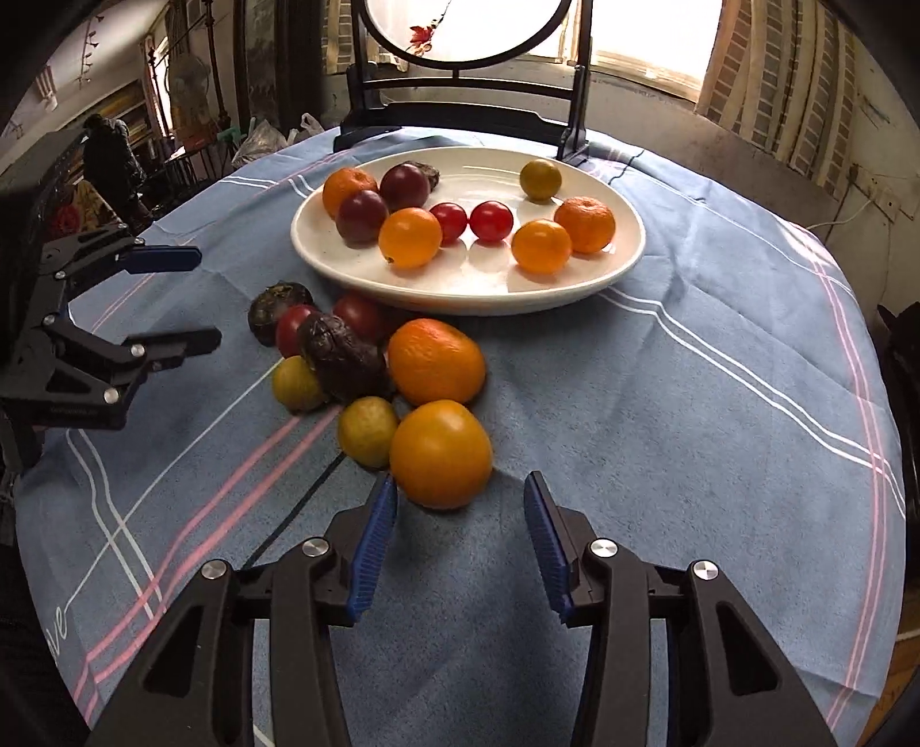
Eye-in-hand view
Moving from the tangerine at (589, 221) to the smooth orange at (439, 447), does the horizontal pixel coordinate increase?
A: no
B: yes
A
If the picture were mirrored top-to-bottom, would the tangerine at (589, 221) then sit nearer the top edge than the smooth orange at (439, 447)?
A: yes
B: no
B
For the tangerine at (589, 221) and the smooth orange at (439, 447) to be equally far from the camera by moving only the smooth orange at (439, 447), should the smooth orange at (439, 447) go toward the camera or away from the camera?
A: toward the camera
B: away from the camera
B
